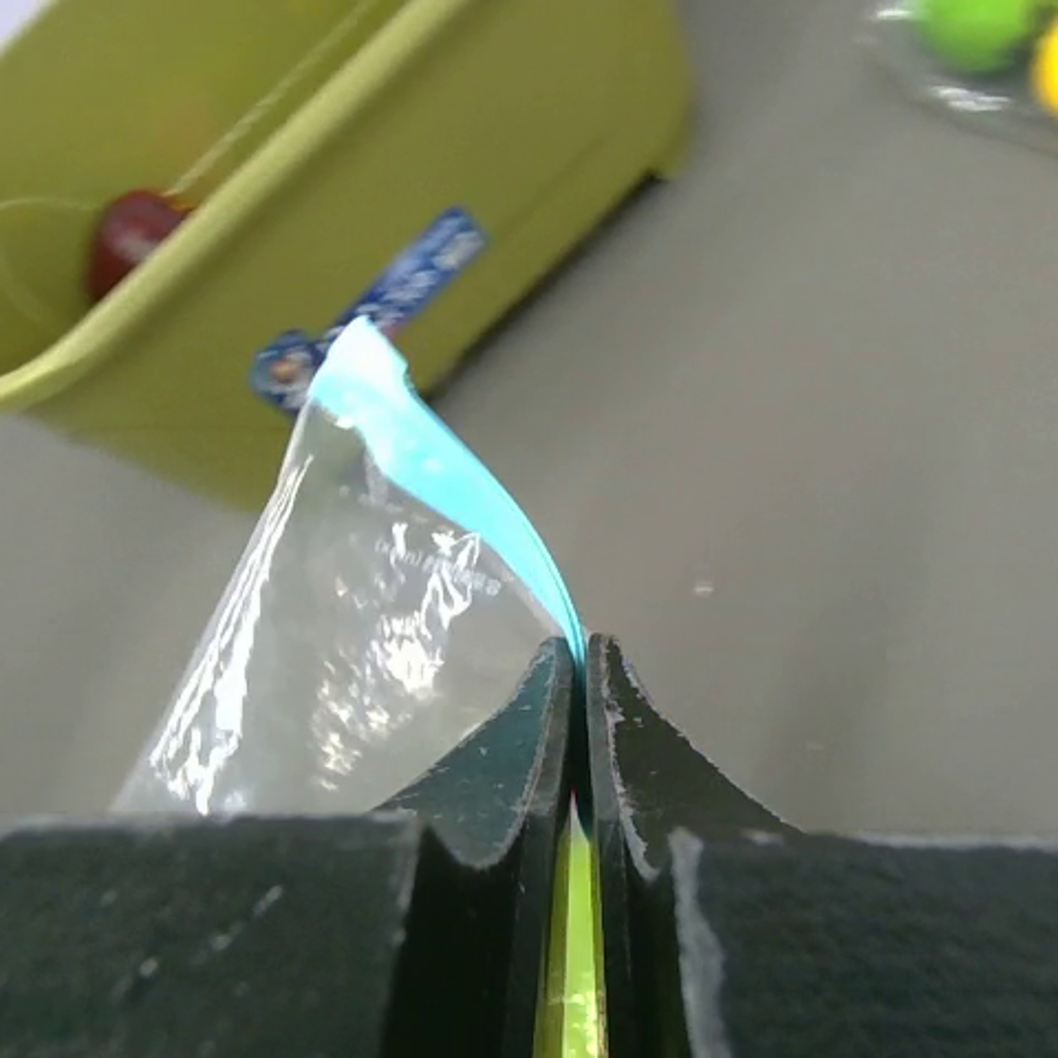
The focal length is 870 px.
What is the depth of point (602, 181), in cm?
42.0
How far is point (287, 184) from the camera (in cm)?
31.7
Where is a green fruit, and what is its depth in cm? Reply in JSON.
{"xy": [973, 34], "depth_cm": 36.7}
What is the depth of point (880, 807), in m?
0.30
